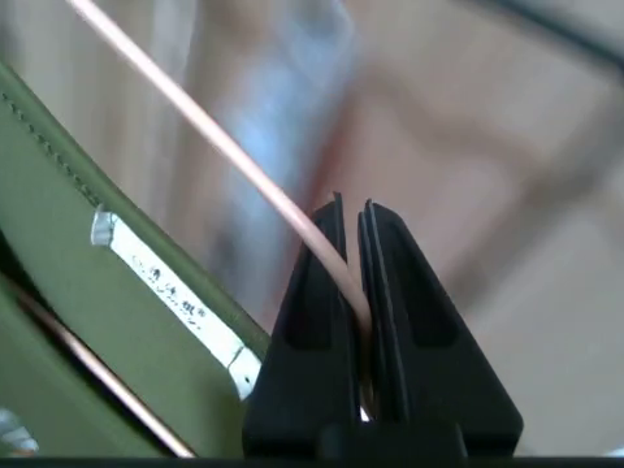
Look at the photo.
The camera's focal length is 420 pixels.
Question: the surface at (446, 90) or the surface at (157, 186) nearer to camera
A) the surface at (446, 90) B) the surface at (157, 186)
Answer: A) the surface at (446, 90)

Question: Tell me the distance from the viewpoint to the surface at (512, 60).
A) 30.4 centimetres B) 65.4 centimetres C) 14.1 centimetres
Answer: B) 65.4 centimetres

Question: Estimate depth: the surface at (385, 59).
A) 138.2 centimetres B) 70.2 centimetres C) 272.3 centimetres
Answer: B) 70.2 centimetres

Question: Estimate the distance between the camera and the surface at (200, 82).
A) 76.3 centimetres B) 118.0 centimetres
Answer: A) 76.3 centimetres

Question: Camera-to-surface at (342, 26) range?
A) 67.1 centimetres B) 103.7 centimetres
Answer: A) 67.1 centimetres

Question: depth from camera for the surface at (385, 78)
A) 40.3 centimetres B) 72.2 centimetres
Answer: B) 72.2 centimetres

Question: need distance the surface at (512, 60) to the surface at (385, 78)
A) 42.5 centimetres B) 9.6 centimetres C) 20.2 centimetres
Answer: C) 20.2 centimetres

